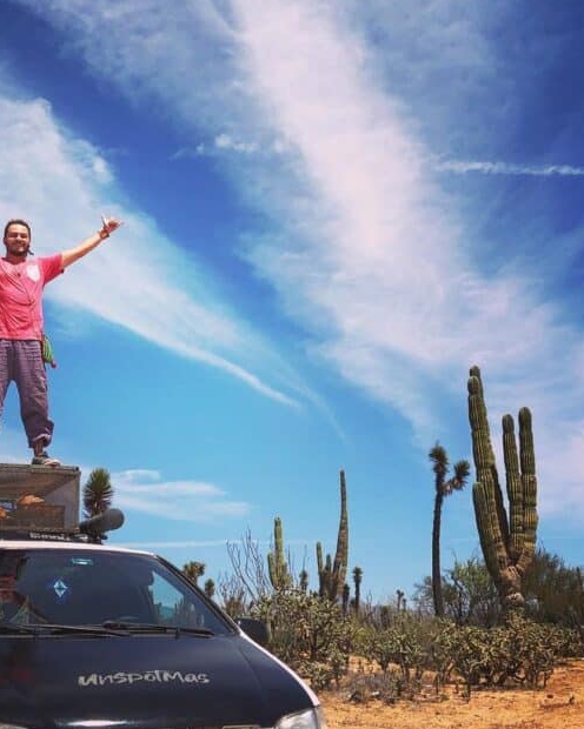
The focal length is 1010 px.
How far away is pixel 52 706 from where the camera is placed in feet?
13.0

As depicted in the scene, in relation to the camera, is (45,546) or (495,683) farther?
(495,683)

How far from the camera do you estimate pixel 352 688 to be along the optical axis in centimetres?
1551

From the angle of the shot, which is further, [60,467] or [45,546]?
[60,467]

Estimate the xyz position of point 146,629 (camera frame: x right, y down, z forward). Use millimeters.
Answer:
(-725, 1325, 4987)

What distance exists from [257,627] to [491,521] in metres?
17.8

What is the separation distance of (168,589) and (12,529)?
1030 millimetres

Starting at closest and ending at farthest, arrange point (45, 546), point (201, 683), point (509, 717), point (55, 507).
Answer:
point (201, 683), point (45, 546), point (55, 507), point (509, 717)

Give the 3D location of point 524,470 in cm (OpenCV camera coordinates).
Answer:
(520, 240, 2298)

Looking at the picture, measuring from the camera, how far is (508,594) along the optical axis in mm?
21866

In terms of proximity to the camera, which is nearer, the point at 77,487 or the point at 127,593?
the point at 127,593

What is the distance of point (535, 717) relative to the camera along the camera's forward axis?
13.0m

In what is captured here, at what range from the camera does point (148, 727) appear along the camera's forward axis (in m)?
4.01

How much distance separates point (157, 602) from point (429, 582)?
43340 millimetres

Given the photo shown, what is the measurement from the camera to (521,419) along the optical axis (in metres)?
23.4

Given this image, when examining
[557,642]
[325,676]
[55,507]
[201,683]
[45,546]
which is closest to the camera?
[201,683]

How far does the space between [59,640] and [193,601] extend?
45.8 inches

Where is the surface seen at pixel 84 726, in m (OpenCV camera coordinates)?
(-0.82, 1.42, 3.92)

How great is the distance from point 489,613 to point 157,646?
24018 millimetres

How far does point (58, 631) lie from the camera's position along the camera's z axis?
15.4ft

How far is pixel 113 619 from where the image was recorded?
5.27 meters

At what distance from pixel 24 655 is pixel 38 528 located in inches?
88.8

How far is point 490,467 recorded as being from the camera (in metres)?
23.2
